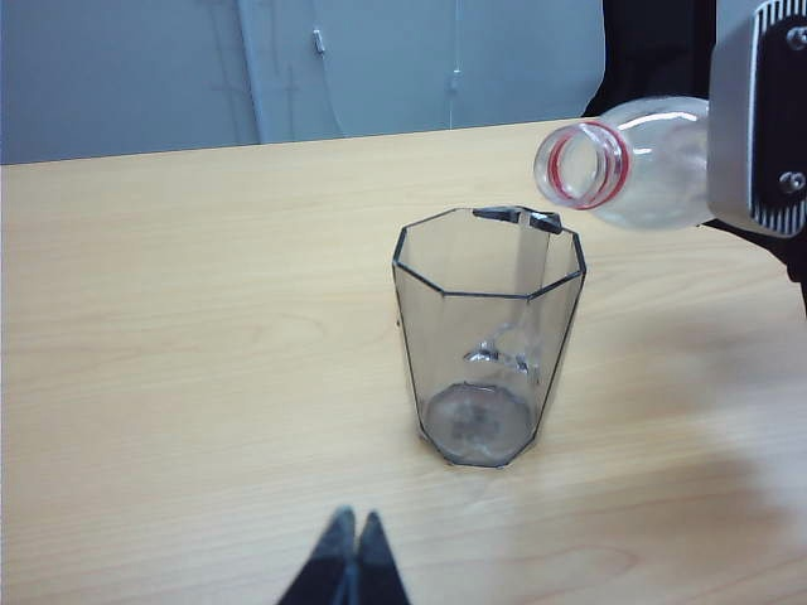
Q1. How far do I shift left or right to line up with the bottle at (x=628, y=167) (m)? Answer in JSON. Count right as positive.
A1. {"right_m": 0.090}

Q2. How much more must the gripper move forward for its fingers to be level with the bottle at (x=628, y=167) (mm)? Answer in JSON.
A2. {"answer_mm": 155}

